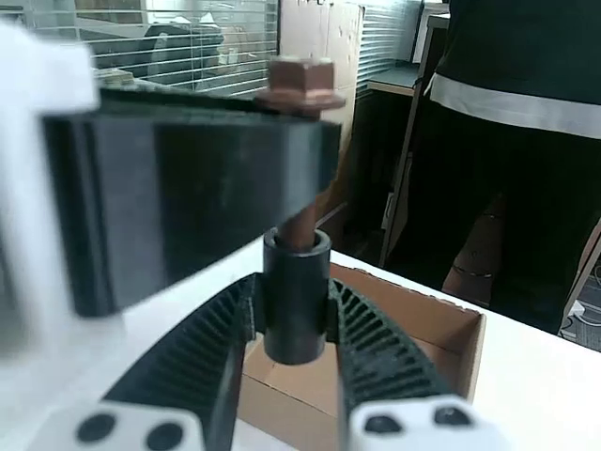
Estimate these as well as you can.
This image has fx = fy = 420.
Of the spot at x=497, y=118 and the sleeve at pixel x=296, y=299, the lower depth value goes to the sleeve at pixel x=296, y=299.
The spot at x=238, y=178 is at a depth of 7.0 cm.
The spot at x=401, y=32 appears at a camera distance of 179.2 cm.
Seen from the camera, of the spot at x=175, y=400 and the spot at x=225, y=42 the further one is the spot at x=225, y=42.
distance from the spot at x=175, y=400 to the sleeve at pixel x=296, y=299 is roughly 4.8 cm
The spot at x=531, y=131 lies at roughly 79.4 cm from the camera.
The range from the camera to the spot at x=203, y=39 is 93.9 cm.
